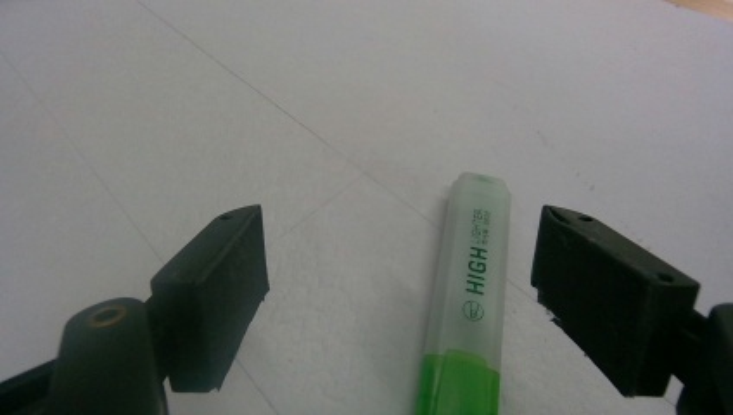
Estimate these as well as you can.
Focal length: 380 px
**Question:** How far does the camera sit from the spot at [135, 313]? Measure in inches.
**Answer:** 2.5

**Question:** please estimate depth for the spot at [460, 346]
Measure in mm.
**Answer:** 121

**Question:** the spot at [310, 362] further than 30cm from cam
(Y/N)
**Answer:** N

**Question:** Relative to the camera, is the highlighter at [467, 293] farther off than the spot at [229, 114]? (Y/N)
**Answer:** N

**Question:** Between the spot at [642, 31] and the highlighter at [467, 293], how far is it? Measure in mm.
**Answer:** 267

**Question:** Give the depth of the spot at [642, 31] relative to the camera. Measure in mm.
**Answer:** 271

